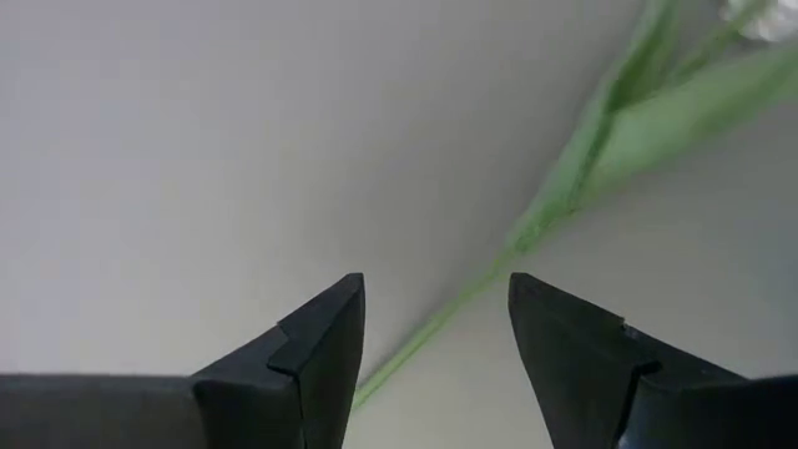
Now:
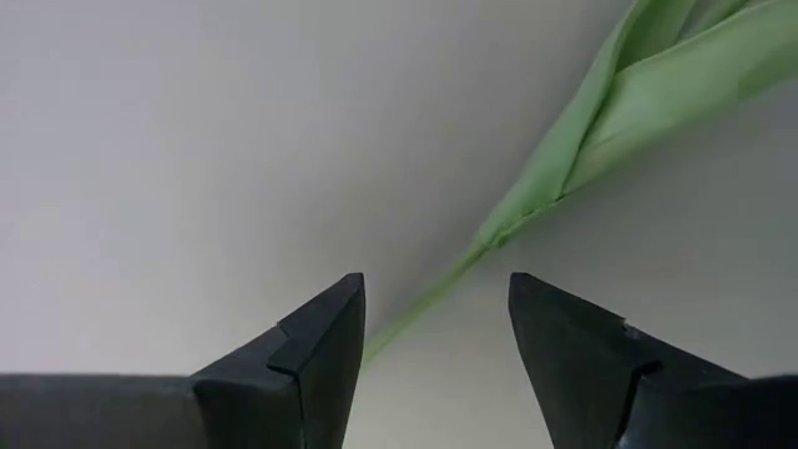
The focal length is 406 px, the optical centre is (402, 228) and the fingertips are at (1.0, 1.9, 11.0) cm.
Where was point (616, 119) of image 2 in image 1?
[611, 149]
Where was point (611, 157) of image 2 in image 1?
[612, 179]
